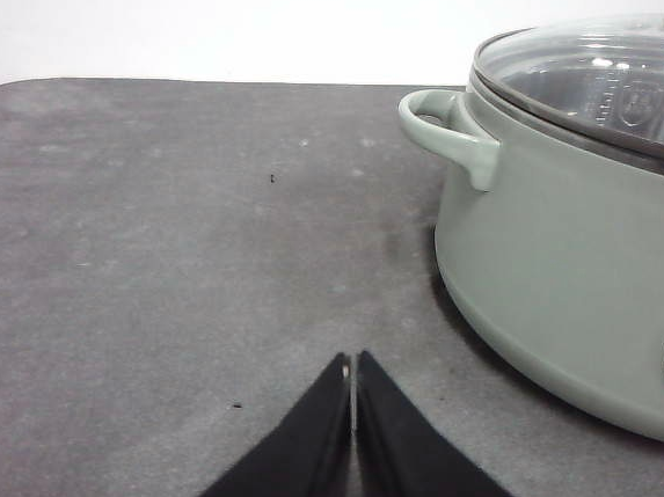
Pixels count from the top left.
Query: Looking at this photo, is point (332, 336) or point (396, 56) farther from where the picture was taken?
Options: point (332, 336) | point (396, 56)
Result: point (396, 56)
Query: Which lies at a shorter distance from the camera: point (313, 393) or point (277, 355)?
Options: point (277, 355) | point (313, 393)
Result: point (313, 393)
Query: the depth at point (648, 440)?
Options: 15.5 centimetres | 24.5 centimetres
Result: 24.5 centimetres
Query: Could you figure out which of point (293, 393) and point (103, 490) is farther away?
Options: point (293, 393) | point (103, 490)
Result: point (293, 393)
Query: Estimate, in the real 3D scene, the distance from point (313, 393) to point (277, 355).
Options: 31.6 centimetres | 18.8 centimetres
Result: 18.8 centimetres
